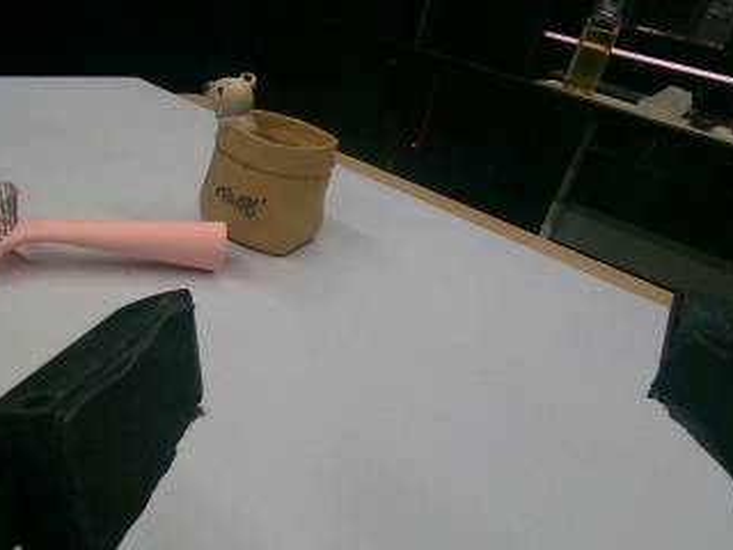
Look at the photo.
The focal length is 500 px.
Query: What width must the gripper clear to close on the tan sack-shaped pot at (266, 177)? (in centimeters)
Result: about 7.5 cm
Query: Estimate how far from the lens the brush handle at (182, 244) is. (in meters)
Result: about 0.282 m
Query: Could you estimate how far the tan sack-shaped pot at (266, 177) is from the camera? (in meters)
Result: about 0.309 m
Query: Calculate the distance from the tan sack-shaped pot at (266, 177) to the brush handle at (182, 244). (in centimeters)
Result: about 6.6 cm
